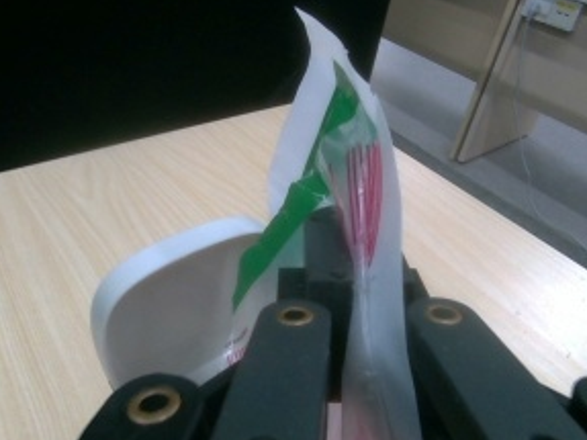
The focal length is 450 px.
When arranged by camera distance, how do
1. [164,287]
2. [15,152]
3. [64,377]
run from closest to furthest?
[164,287] → [64,377] → [15,152]

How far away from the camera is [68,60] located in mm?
637

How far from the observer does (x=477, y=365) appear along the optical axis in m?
0.06

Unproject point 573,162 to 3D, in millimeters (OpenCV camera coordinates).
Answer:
(1303, -266, 2029)

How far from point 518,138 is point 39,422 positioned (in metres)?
2.19

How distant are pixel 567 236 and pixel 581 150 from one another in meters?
0.77

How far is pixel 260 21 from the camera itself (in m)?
0.82

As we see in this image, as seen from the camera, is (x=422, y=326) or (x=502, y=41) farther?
(x=502, y=41)

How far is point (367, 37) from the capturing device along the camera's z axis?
112.7 cm

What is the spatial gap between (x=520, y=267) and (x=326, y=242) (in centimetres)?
39.9

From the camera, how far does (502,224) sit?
0.48 m

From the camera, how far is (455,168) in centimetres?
186.5

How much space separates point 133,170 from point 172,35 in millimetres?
357

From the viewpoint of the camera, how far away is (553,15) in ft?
4.53

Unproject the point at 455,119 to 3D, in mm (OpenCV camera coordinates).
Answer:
(784, -485, 2130)

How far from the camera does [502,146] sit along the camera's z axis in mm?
2023

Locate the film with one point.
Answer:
(358, 172)

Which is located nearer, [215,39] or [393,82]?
[215,39]
